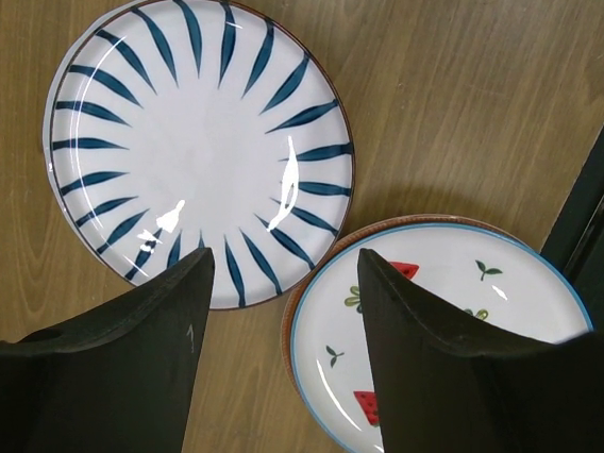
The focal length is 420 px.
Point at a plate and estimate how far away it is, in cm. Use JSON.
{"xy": [197, 130], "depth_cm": 27.0}
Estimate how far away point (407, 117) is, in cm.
29.1
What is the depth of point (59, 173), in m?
0.281
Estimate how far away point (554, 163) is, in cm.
28.7
